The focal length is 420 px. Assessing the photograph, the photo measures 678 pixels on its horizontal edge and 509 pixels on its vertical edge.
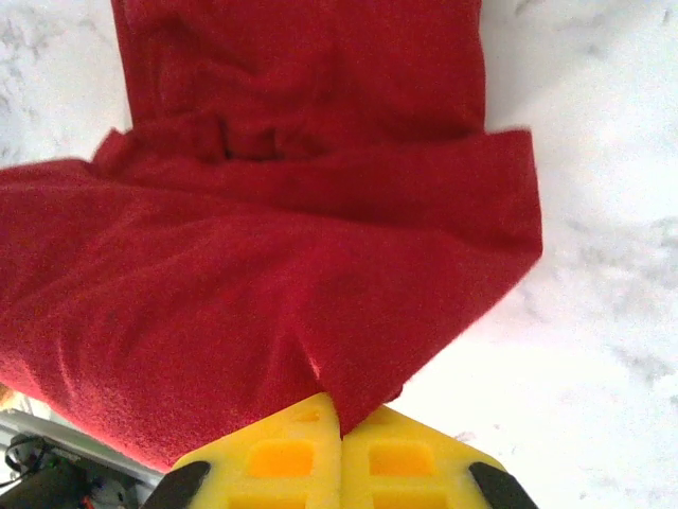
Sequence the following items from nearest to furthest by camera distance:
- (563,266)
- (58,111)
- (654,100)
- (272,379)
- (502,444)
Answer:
(272,379) → (654,100) → (563,266) → (502,444) → (58,111)

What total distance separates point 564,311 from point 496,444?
0.085 metres

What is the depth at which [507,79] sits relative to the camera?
0.181 meters

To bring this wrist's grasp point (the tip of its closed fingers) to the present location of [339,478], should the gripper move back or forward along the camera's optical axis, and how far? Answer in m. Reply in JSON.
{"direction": "back", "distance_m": 0.033}

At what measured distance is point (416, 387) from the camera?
239mm

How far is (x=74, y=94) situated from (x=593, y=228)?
13.70 inches

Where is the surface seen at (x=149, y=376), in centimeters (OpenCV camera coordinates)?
(-6.6, 4.2, 14.5)

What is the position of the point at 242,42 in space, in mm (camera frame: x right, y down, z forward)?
(-51, -112, 216)

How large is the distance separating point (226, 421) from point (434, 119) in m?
0.147

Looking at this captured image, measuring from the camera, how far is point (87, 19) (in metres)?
0.281

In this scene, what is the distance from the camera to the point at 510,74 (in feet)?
0.592

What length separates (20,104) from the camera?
335 millimetres

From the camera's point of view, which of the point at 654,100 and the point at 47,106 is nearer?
the point at 654,100

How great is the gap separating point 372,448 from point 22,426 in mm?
573

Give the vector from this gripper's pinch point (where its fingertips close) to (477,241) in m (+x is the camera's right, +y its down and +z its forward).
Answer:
(0.059, -0.043, 0.088)

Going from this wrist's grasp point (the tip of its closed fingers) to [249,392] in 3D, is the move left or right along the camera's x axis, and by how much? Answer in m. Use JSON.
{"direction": "left", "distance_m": 0.030}

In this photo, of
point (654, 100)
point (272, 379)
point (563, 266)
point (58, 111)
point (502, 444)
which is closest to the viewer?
point (272, 379)

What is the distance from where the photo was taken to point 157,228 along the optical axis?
0.196 m

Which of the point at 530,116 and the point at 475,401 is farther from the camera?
the point at 475,401

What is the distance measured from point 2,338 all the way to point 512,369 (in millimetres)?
233

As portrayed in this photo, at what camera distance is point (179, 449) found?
0.135 metres

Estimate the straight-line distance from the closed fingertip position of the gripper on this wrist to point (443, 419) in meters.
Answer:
0.165

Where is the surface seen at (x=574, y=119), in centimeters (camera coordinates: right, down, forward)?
(9.9, -5.8, 17.4)

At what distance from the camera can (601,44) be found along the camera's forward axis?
0.539ft

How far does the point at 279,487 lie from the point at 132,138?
0.270 meters

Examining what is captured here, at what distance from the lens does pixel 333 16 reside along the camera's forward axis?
0.629 ft

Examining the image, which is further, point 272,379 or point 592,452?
point 592,452
